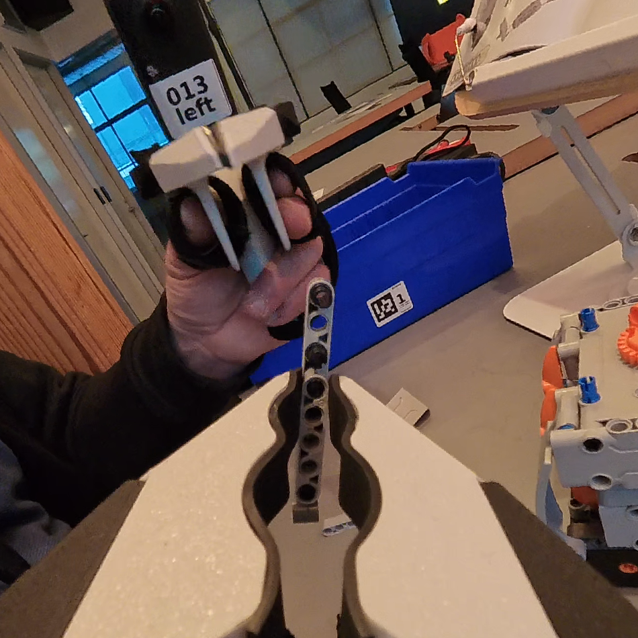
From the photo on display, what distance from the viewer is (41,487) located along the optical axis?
0.413 metres

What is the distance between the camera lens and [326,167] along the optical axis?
1.861 metres

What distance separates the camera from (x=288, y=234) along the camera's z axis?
0.279 meters

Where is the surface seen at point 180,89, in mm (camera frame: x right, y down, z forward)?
(-79, -123, 337)

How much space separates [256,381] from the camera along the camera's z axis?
0.519 metres

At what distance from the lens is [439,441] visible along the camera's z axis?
14.08 inches

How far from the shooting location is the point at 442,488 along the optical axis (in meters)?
0.089

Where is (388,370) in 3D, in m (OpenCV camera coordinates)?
(0.061, 0.050, 0.484)

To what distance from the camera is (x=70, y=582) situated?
6.9cm

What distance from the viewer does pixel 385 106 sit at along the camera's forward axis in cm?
200.0

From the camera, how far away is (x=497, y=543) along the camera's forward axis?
0.077 metres
